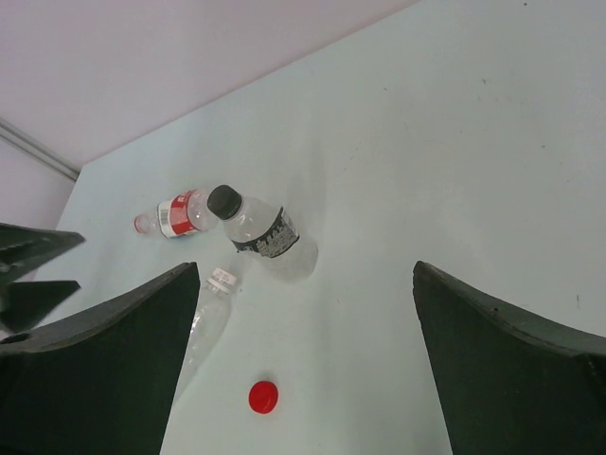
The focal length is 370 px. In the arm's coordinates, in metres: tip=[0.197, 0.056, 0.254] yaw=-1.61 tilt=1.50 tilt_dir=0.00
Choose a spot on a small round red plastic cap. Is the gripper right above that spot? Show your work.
Small round red plastic cap: pixel (263, 392)
Where the gripper would land: (443, 385)
Gap right in the image ≈ -0.183 m
Gap up in the image ≈ 0.009 m
Image right, in the arm's axes = (cos(yaw), sin(yaw)) = (cos(-1.61), sin(-1.61)) = (-0.039, -0.999)
Image up, in the arm's axes = (-sin(yaw), cos(yaw)) = (0.999, -0.039)
Move = gap right × image right + gap up × image up = -0.183 × (-0.039, -0.999) + 0.009 × (0.999, -0.039) = (0.016, 0.182) m
Target = tip + move = (0.197, 0.056) + (0.016, 0.182) = (0.213, 0.238) m
Length of the move = √(0.016² + 0.182²) = 0.183 m
Lined up (within 0.02 m)? 0.183 ≥ 0.02, so no
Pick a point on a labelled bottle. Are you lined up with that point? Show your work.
Labelled bottle: pixel (259, 227)
Where the gripper would land: (443, 385)
Gap right in the image ≈ -0.122 m
Gap up in the image ≈ 0.137 m
Image right, in the arm's axes = (cos(yaw), sin(yaw)) = (cos(-1.61), sin(-1.61)) = (-0.039, -0.999)
Image up, in the arm's axes = (-sin(yaw), cos(yaw)) = (0.999, -0.039)
Move = gap right × image right + gap up × image up = -0.122 × (-0.039, -0.999) + 0.137 × (0.999, -0.039) = (0.142, 0.117) m
Target = tip + move = (0.197, 0.056) + (0.142, 0.117) = (0.339, 0.173) m
Length of the move = √(0.142² + 0.117²) = 0.184 m
Lined up (within 0.02 m)? 0.184 ≥ 0.02, so no
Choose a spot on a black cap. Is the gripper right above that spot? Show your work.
Black cap: pixel (223, 203)
Where the gripper would land: (443, 385)
Gap right in the image ≈ -0.134 m
Gap up in the image ≈ 0.144 m
Image right, in the arm's axes = (cos(yaw), sin(yaw)) = (cos(-1.61), sin(-1.61)) = (-0.039, -0.999)
Image up, in the arm's axes = (-sin(yaw), cos(yaw)) = (0.999, -0.039)
Move = gap right × image right + gap up × image up = -0.134 × (-0.039, -0.999) + 0.144 × (0.999, -0.039) = (0.149, 0.128) m
Target = tip + move = (0.197, 0.056) + (0.149, 0.128) = (0.346, 0.184) m
Length of the move = √(0.149² + 0.128²) = 0.196 m
Lined up (within 0.02 m)? 0.196 ≥ 0.02, so no
